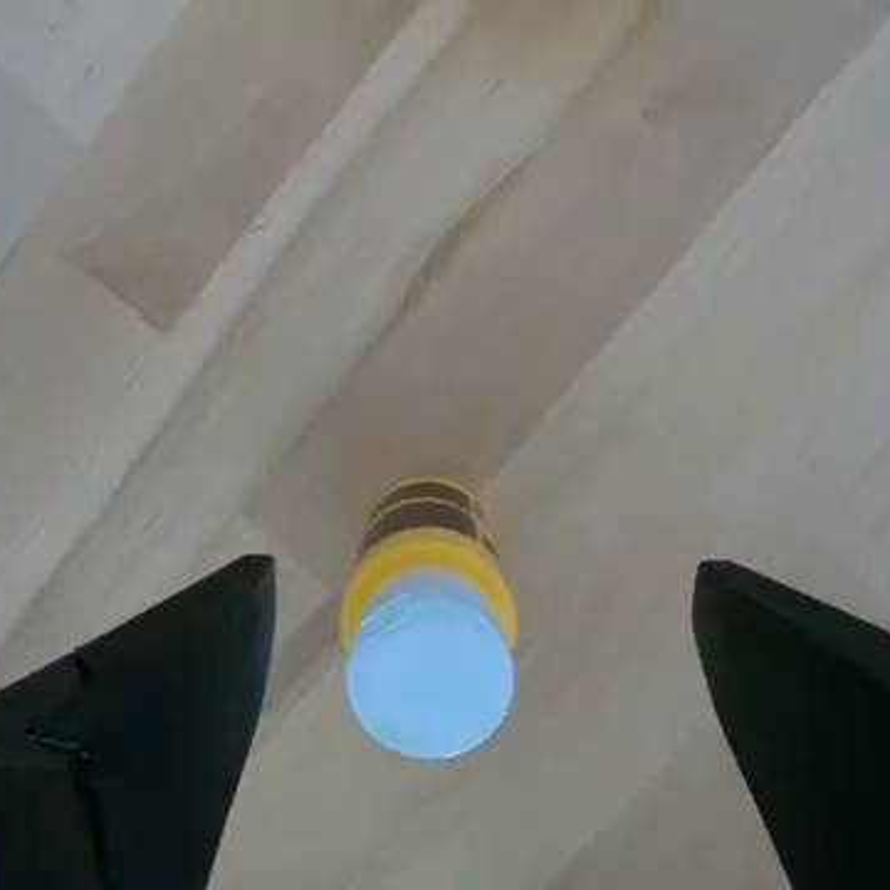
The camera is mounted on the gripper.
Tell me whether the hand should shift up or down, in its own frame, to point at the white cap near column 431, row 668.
Down
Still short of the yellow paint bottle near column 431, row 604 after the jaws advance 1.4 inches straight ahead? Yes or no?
No
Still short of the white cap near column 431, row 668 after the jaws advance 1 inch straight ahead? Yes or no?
No
